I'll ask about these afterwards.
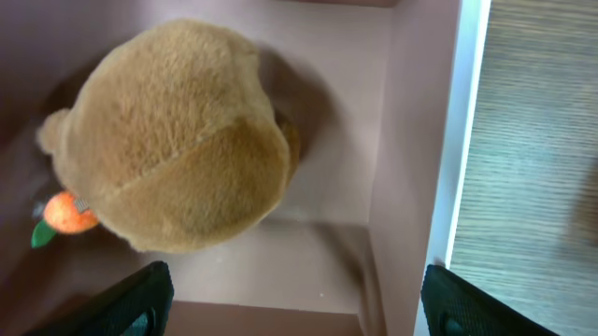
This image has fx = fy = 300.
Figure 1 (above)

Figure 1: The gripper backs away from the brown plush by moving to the right.
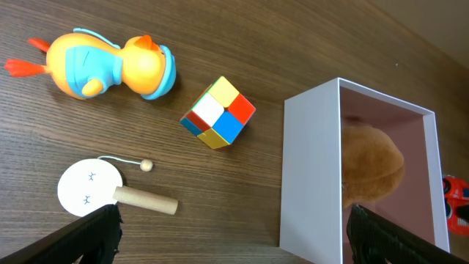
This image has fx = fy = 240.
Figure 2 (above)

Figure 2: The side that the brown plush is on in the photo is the right.
